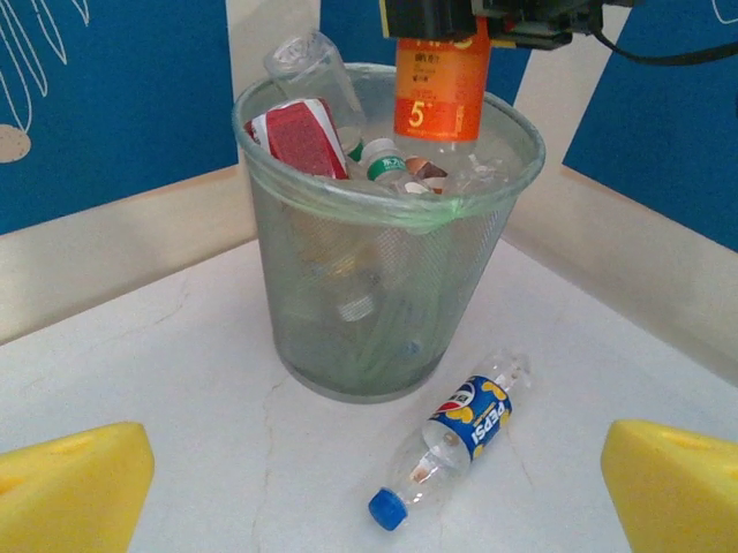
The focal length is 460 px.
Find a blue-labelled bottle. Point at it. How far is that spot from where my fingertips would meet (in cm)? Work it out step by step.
Where the fingertips would meet: at (377, 444), depth: about 9.4 cm
Blue-labelled bottle: at (436, 455), depth: about 41.2 cm
Ahead = object depth - fingertip depth = 41.2 - 9.4 = 31.8 cm
Right of the fingertips: about 5.9 cm
Down from the fingertips: about 12.9 cm
Distance = sqrt(ahead^2 + right^2 + down^2) = sqrt(31.8^2 + 5.9^2 + 12.9^2) = 34.8 cm
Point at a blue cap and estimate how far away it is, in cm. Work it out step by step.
Position in the image: (388, 509)
Edges: (375, 496), (401, 522)
Size in pixels = sqrt((401 - 375)^2 + (522 - 496)^2) = 37 px
Physical size: about 2.9 cm
Depth = focal length * physical size / size in pixels = 460 * 2.9 / 37 = 36.1 cm
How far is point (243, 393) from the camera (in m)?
0.49
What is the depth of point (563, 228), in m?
0.74
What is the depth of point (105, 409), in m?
0.46
